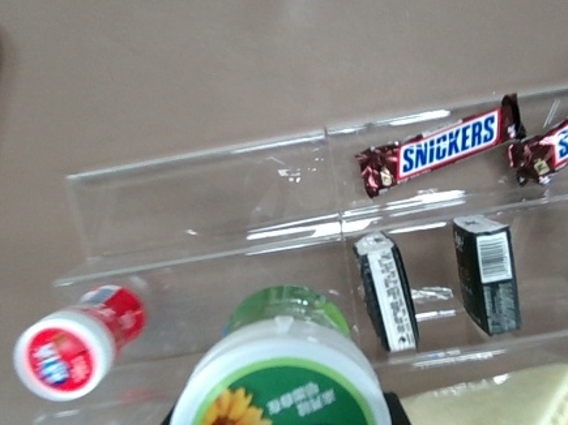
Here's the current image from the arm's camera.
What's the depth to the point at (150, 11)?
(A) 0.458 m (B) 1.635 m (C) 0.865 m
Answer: A
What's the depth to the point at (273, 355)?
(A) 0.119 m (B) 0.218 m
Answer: A
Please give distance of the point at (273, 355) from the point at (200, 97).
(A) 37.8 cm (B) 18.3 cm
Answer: A
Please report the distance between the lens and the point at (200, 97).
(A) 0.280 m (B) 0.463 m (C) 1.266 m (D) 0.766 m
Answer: B
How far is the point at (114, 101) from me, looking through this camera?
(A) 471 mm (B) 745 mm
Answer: A
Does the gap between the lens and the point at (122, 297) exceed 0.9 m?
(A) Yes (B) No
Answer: B
